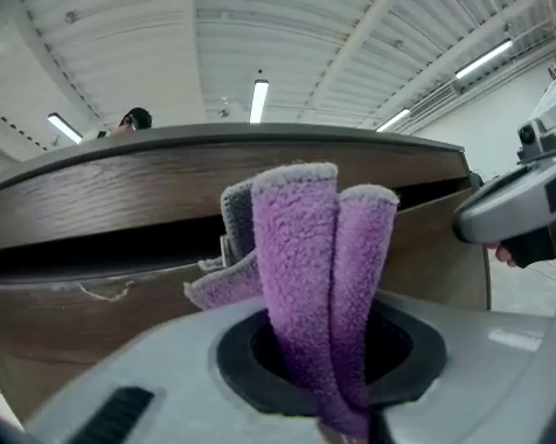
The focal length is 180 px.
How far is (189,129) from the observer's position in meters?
0.108

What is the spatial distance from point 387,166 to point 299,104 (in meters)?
3.562

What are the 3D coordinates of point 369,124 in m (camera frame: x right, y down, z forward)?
(2.235, -2.472, 3.611)

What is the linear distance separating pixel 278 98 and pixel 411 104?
317.9 centimetres

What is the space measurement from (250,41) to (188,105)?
1.540 metres

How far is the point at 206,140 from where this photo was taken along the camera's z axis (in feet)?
0.368

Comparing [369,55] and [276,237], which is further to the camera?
[369,55]

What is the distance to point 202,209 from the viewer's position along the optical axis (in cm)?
10.8

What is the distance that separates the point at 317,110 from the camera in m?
2.898

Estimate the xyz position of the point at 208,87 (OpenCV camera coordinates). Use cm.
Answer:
(-116.4, -198.1, 224.3)

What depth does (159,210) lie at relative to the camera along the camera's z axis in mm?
102

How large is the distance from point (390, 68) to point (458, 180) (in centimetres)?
335.1

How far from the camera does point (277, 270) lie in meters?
0.080

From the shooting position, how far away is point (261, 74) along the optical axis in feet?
6.985

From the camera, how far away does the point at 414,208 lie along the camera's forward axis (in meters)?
0.156

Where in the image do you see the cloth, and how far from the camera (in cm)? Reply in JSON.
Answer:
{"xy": [319, 281], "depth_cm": 7.7}

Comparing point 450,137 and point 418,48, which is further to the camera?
point 450,137

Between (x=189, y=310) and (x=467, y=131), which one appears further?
(x=467, y=131)
